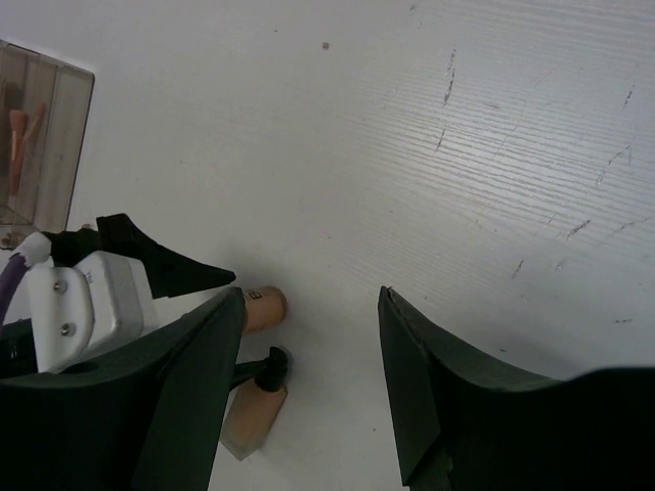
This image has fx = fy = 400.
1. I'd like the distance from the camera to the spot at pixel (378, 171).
About 30.7 cm
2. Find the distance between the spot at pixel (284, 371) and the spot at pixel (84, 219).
About 33.7 cm
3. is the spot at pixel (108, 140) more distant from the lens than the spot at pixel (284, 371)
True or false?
True
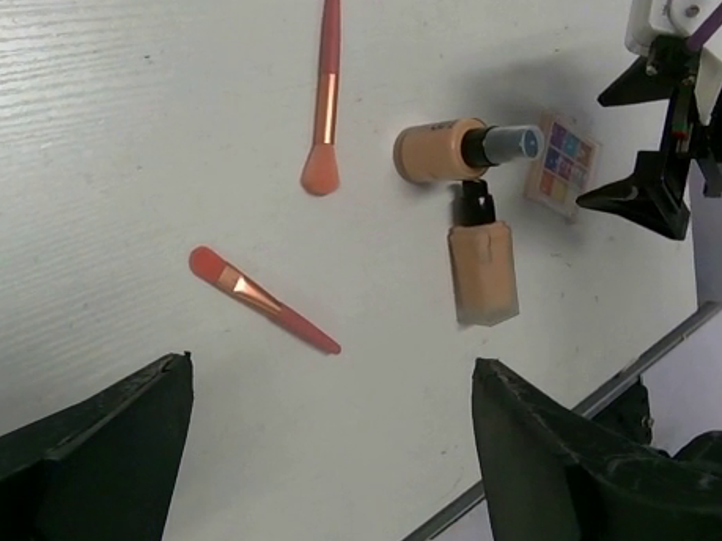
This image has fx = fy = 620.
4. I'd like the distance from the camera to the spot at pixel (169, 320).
About 31.7 cm
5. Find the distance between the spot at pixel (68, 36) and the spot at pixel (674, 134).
About 32.0 cm
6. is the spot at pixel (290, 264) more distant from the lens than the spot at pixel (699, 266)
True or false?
False
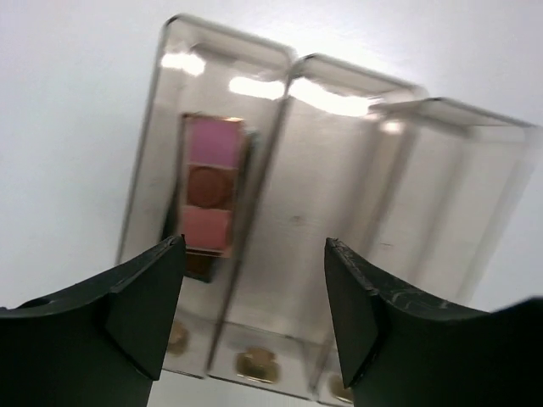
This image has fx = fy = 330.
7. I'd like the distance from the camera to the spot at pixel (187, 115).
About 23.3 cm
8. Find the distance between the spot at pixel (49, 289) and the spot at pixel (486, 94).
About 40.0 cm
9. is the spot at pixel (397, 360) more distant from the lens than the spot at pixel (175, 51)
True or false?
False
